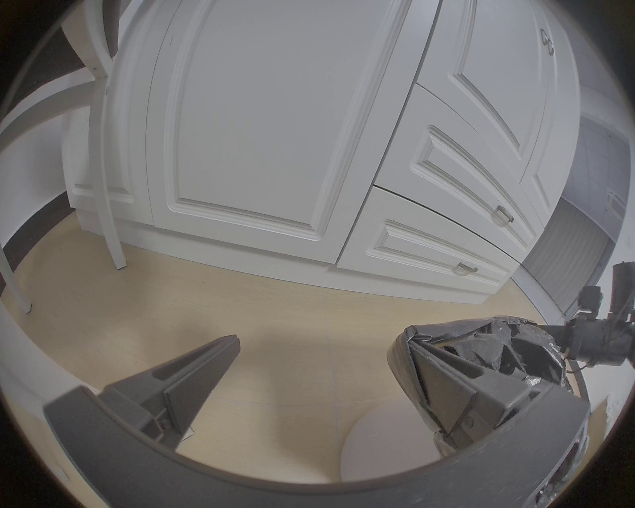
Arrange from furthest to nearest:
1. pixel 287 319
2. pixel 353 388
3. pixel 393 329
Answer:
pixel 393 329 > pixel 287 319 > pixel 353 388

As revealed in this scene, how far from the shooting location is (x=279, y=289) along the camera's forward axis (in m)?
0.380

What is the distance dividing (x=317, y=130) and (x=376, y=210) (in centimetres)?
16.7

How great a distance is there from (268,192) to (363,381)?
0.369 m

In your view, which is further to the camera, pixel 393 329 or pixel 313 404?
pixel 393 329

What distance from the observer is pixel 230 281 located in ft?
1.150

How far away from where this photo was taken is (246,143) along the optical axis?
0.217m

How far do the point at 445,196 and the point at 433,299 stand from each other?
377mm

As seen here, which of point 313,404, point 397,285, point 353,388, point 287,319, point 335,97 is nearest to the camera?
point 335,97

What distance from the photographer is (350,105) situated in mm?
194

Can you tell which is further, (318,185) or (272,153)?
(318,185)

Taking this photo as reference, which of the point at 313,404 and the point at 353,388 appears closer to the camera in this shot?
the point at 313,404

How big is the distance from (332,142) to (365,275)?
297 mm

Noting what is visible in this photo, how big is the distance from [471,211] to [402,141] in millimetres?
247

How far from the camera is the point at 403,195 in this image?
28.2cm

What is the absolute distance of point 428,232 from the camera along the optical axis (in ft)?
1.090

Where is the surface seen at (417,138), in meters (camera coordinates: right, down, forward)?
(0.163, -0.188, 0.220)

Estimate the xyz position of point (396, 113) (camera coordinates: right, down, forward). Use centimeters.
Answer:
(11.9, -21.2, 19.8)

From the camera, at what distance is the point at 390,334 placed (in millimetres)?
362

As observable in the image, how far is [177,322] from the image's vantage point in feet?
0.776

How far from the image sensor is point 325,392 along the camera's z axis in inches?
9.01

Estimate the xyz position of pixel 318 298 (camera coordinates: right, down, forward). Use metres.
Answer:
(0.003, 0.102, 0.394)

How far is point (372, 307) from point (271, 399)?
313mm
